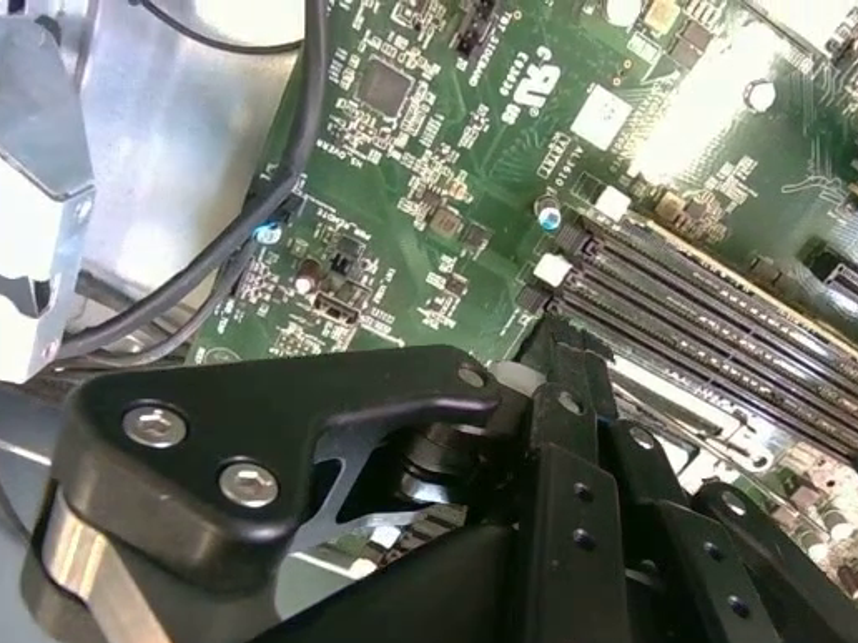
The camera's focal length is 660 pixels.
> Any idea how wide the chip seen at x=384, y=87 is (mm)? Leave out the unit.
12
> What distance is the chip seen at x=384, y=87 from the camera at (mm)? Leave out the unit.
170
